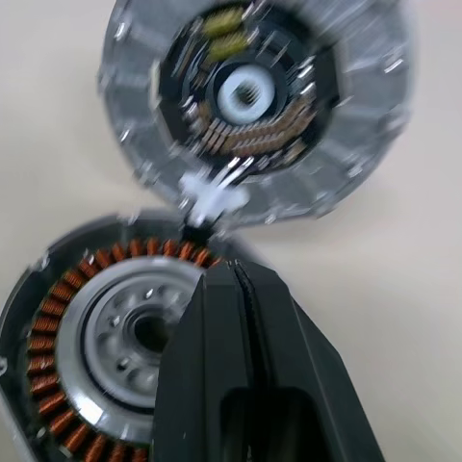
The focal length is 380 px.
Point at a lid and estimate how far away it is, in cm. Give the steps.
Location: (254, 111)
Edges: (108, 112), (408, 112)
Apparent span = 408 - 108 = 300 px
True span ≈ 9.3 cm
Distance = focal length · true span / apparent span = 380 · 9.3 / 300 = 11.8 cm
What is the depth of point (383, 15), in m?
0.099
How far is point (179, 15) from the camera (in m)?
0.111
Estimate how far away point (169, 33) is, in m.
0.114
